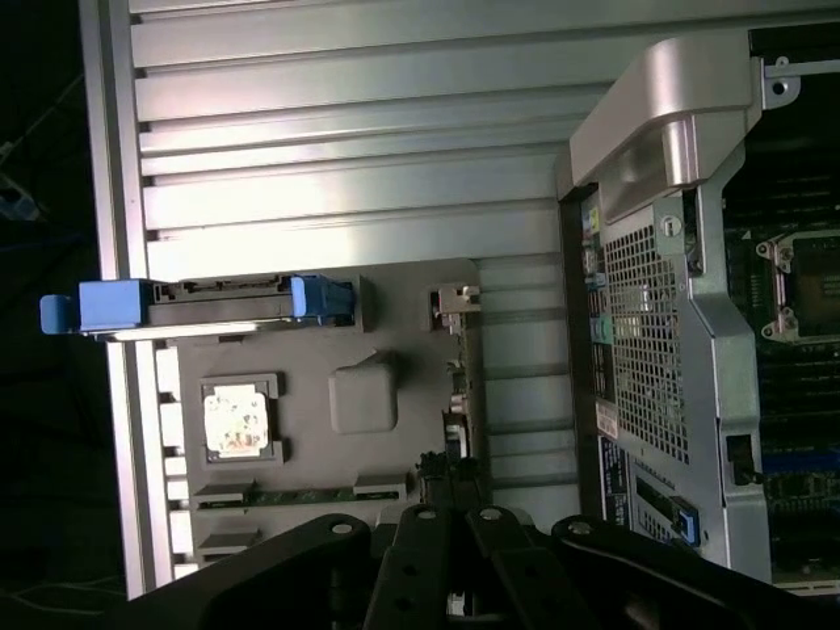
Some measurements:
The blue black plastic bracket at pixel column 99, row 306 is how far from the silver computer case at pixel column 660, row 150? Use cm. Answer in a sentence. It comes to 25.0 centimeters.
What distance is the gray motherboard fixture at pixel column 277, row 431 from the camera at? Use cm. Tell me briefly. 36.6 centimeters or so.
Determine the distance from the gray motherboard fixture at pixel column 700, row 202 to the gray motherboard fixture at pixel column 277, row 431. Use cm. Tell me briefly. About 29.4 centimeters, straight-line.
